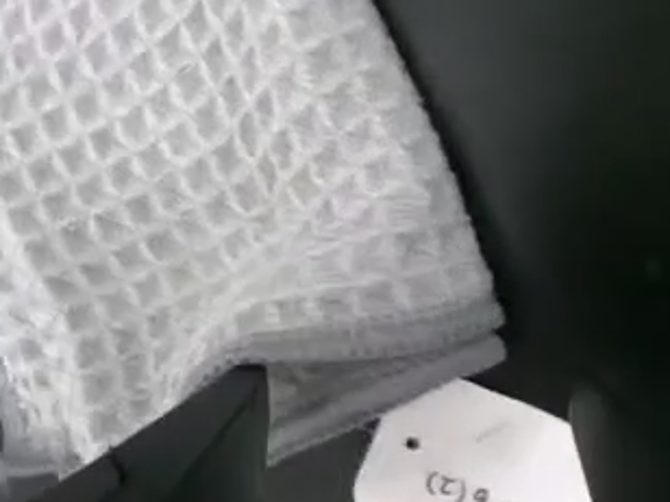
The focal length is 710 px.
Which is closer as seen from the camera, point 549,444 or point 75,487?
point 75,487

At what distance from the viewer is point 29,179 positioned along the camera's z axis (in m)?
0.15

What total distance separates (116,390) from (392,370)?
6.0 cm

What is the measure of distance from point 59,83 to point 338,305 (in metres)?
0.07

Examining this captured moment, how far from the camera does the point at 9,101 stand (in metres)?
0.15

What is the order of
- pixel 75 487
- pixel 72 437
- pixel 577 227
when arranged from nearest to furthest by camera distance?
pixel 75 487 → pixel 577 227 → pixel 72 437

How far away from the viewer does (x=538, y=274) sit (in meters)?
0.12

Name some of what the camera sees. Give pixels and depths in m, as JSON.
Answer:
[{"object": "paper tag", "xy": [486, 494], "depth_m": 0.135}]

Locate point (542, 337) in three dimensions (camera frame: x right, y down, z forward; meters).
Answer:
(0.038, 0.016, 0.126)

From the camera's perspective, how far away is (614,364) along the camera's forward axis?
0.12 meters

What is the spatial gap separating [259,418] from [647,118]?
8.0cm

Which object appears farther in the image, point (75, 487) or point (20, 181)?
point (20, 181)

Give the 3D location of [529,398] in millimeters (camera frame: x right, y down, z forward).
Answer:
(36, 28, 129)

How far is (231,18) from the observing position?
128 millimetres

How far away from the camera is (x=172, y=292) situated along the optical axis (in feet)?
0.47

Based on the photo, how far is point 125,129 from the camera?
13.9 cm

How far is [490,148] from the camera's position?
12.5cm
